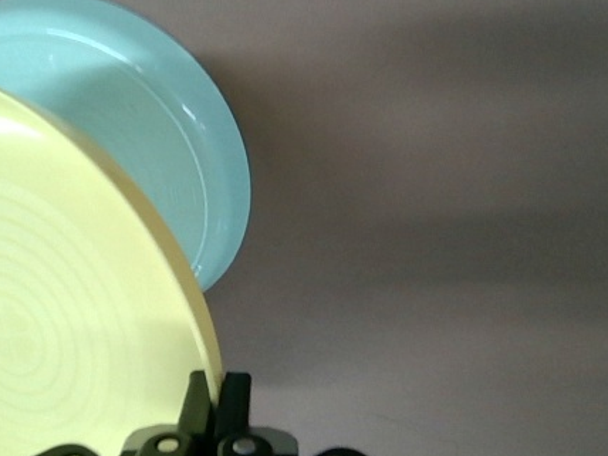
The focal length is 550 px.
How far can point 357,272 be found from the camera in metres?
0.28

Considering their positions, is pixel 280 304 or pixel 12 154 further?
pixel 280 304

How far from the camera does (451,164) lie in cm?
25.0

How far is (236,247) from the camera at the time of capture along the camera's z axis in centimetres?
27.7

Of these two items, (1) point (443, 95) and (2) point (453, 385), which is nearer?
(1) point (443, 95)

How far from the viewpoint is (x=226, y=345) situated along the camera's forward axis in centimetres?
31.6

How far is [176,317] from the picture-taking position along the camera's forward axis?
16.0 cm

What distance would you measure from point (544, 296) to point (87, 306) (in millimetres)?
213

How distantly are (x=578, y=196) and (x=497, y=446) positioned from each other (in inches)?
6.24

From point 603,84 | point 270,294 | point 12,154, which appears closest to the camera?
point 12,154

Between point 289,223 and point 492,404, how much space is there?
15.2cm

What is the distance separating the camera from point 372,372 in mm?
312

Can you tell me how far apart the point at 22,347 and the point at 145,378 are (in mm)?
50

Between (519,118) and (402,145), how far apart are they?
4.9cm

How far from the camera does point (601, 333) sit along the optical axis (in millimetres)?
282

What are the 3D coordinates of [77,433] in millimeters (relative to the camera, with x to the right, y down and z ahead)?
(-80, 73, 190)

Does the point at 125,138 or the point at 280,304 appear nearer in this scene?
the point at 125,138

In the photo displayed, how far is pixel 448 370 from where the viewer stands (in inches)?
11.99

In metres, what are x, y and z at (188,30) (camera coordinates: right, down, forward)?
(-0.051, -0.087, 0.234)

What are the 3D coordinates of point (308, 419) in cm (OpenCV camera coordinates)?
(0.2, 11.5, 33.6)

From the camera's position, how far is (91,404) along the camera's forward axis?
0.18 meters

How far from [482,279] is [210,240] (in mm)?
134

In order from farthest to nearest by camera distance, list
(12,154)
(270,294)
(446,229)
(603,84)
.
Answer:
(270,294) → (446,229) → (603,84) → (12,154)
